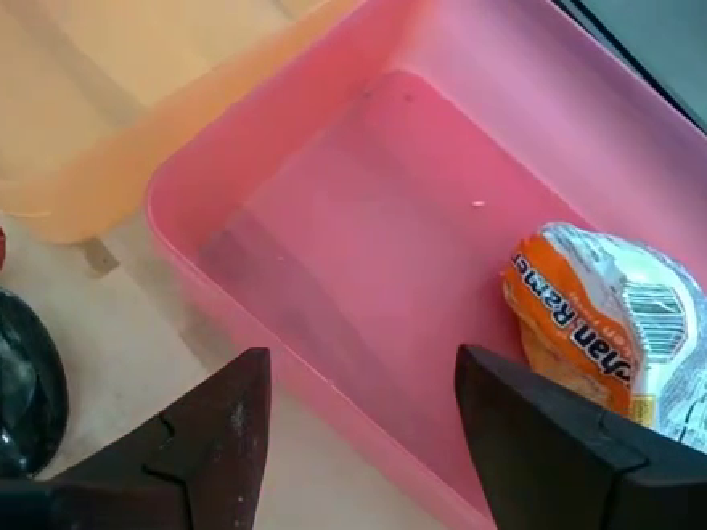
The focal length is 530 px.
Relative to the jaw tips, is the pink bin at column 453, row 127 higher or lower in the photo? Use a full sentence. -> The pink bin at column 453, row 127 is higher in the photo.
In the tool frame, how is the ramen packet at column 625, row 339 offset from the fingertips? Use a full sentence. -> In gripper coordinates, the offset from the fingertips to the ramen packet at column 625, row 339 is 0.098 meters to the right, 0.029 meters down and 0.074 meters forward.
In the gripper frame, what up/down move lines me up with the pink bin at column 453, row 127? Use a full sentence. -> The up/down offset of the pink bin at column 453, row 127 from the tool axis, in the end effector's frame, is 0.037 meters up.
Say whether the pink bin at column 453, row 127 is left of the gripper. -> no
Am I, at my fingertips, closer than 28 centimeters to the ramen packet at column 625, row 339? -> yes
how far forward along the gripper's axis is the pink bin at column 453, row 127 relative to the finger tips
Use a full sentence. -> Along the gripper's pointing direction, the pink bin at column 453, row 127 lies ahead of the fingertips by 0.185 meters.
